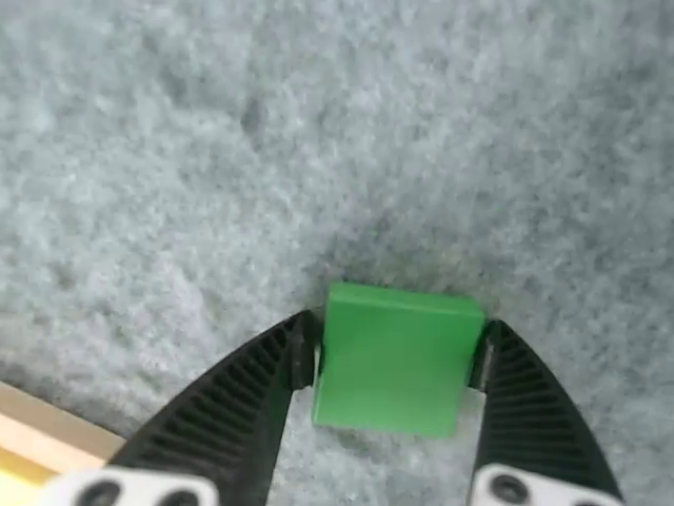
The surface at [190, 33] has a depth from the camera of 9.8 cm.
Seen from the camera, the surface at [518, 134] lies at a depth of 10.4 cm.
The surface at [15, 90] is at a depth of 10.1 cm.
